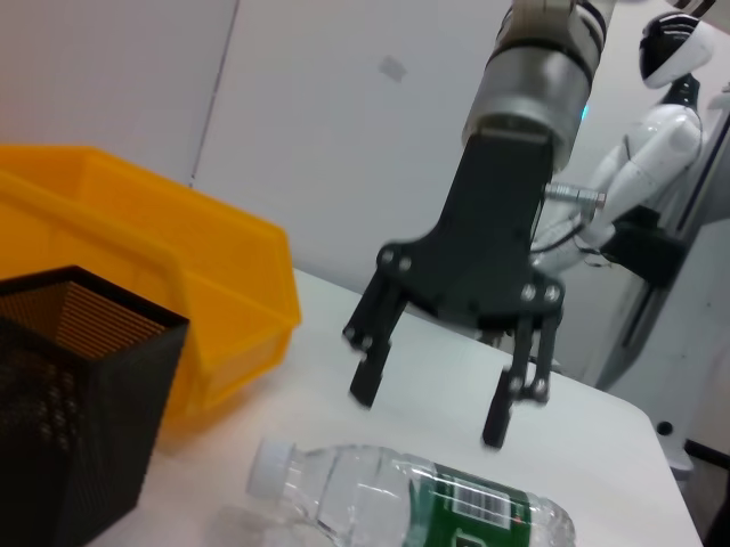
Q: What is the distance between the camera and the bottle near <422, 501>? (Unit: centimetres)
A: 36.1cm.
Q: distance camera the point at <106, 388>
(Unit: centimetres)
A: 28.7cm.
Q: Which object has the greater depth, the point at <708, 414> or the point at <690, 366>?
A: The point at <708, 414>.
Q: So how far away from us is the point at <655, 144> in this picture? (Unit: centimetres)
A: 181.6cm.
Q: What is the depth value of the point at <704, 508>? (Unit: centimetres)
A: 248.1cm.
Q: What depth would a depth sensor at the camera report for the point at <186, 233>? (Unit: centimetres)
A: 53.8cm.
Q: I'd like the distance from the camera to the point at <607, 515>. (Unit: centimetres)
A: 52.8cm.
